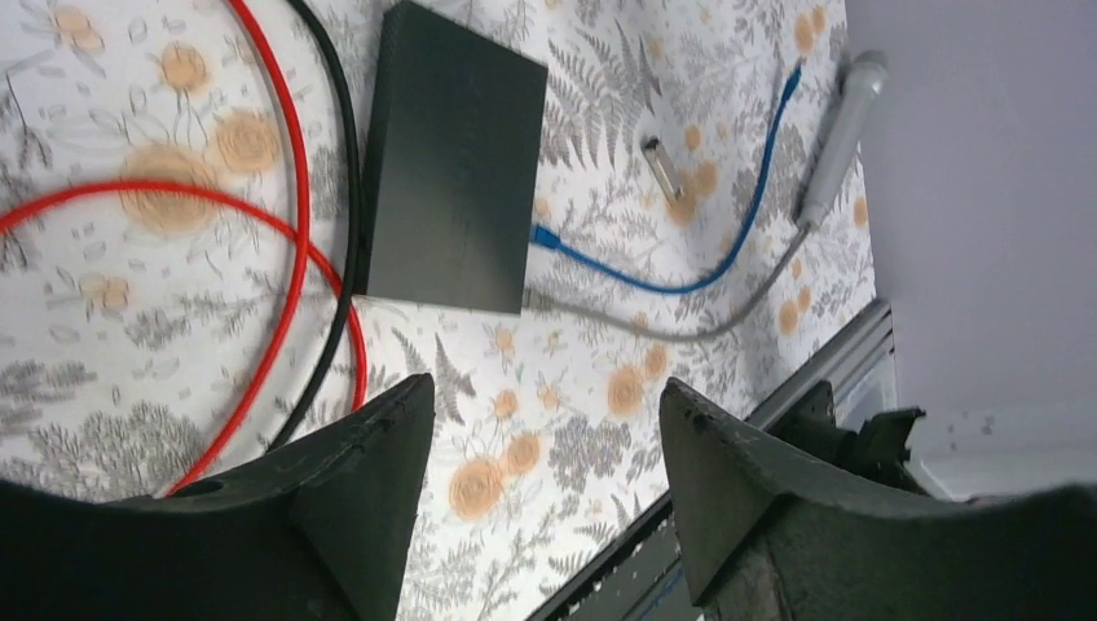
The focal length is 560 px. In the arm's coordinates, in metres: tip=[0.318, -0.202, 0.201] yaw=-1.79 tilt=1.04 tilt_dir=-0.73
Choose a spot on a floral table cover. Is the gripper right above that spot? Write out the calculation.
Floral table cover: at (142, 274)
Spot straight below the gripper: (331, 346)
Gap right in the picture ≈ -0.077 m
Gap up in the picture ≈ 0.034 m
Picture right, in the arm's axes = (cos(yaw), sin(yaw)) = (cos(-1.79), sin(-1.79)) = (-0.217, -0.976)
Picture up, in the arm's axes = (-sin(yaw), cos(yaw)) = (0.976, -0.217)
Move = gap right × picture right + gap up × picture up = -0.077 × (-0.217, -0.976) + 0.034 × (0.976, -0.217) = (0.050, 0.068) m
Goal = tip + move = (0.318, -0.202) + (0.050, 0.068) = (0.368, -0.134) m
Length of the move = √(0.050² + 0.068²) = 0.084 m
Lined up (within 0.02 m)? 0.084 ≥ 0.02, so no
